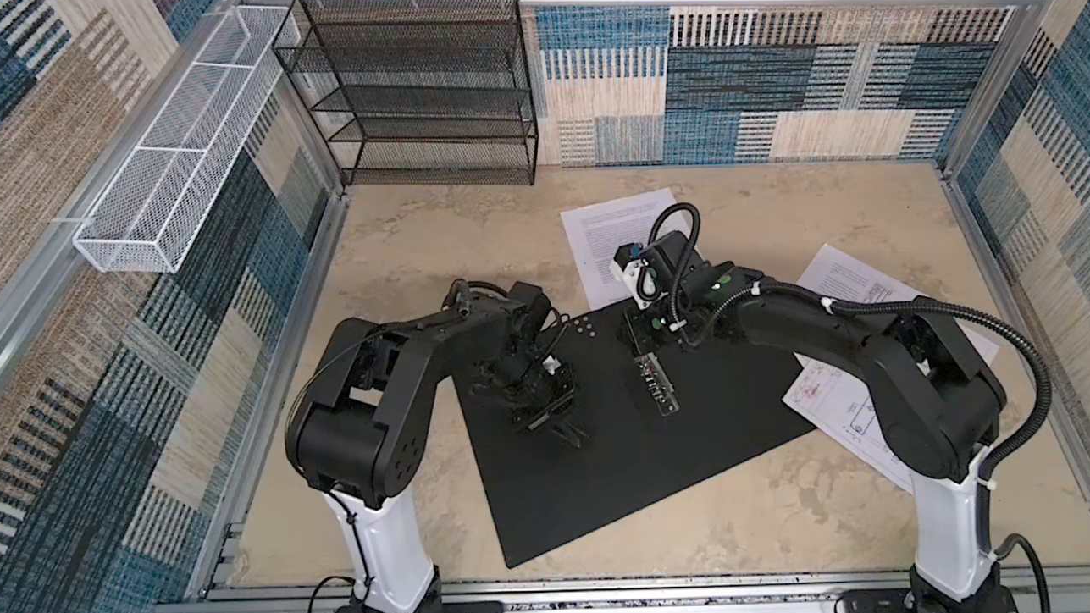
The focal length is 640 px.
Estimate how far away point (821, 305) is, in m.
0.597
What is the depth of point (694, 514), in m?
0.846
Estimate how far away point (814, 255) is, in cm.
110.8
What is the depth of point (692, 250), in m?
0.770
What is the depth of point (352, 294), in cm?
107.1
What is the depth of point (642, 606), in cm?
78.4
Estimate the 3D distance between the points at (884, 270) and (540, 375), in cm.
61.6
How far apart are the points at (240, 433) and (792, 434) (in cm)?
80.7
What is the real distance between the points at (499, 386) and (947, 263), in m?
0.782
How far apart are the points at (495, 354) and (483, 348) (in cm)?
3.5
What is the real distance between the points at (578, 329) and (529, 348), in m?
0.232
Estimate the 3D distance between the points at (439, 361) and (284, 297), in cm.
70.1
